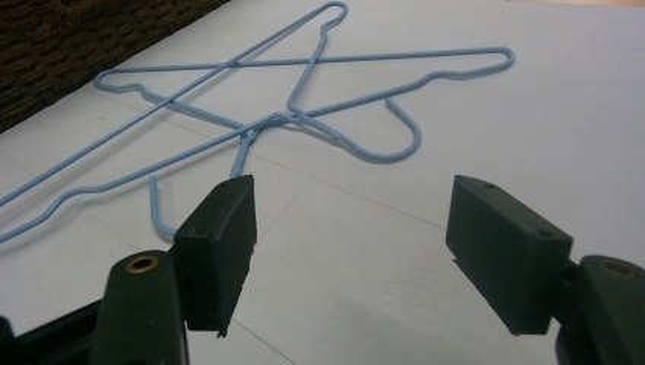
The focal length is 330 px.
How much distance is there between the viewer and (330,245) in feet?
0.573

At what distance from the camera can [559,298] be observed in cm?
6.8

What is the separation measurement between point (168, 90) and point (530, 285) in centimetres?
32.1

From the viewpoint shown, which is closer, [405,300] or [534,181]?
[405,300]

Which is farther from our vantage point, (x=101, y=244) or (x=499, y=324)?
(x=101, y=244)

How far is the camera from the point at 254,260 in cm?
17.4

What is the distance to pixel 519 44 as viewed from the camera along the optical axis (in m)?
0.281

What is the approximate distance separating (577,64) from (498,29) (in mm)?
79

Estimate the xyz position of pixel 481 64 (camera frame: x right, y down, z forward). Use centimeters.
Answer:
(13.1, -9.6, 26.9)

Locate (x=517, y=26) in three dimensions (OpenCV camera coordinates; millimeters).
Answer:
(180, -143, 302)

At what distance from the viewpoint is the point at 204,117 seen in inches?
10.62

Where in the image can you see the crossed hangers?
[305,114]

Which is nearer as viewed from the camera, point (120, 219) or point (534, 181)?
point (534, 181)

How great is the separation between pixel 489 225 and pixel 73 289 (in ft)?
0.672

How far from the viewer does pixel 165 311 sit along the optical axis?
0.175 feet

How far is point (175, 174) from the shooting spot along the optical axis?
228 mm

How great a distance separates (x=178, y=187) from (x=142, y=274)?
0.551 ft

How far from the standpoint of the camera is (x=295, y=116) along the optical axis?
253 mm
